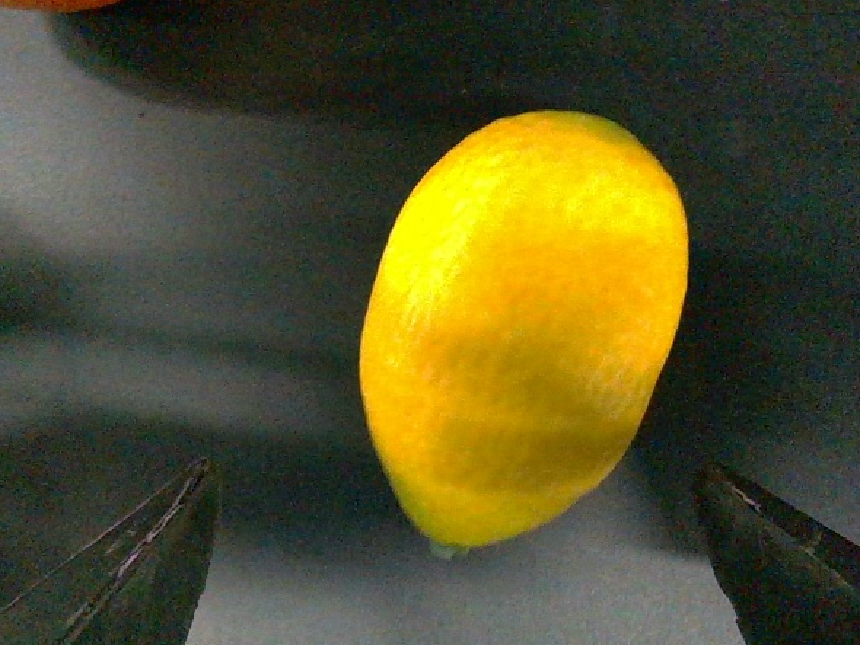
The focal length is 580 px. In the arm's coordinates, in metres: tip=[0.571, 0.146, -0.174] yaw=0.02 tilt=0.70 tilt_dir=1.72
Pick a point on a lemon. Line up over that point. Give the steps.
Lemon: pixel (526, 322)
Going straight down, the gripper lands at: (451, 481)
Gap right in the picture ~ 0.011 m
Gap up in the picture ~ 0.025 m
Picture right, in the arm's axes = (cos(yaw), sin(yaw)) = (cos(0.02), sin(0.02)) = (1.000, 0.020)
Picture up, in the arm's axes = (-sin(yaw), cos(yaw)) = (-0.020, 1.000)
Move = gap right * picture right + gap up * picture up = 0.011 * (1.000, 0.020) + 0.025 * (-0.020, 1.000) = (0.010, 0.025) m
Goal = tip + move = (0.571, 0.146) + (0.010, 0.025) = (0.581, 0.171) m
Distance to move = sqrt(0.010**2 + 0.025**2) = 0.027 m
Already lined up (within 0.02 m)? 0.027 >= 0.02, so no
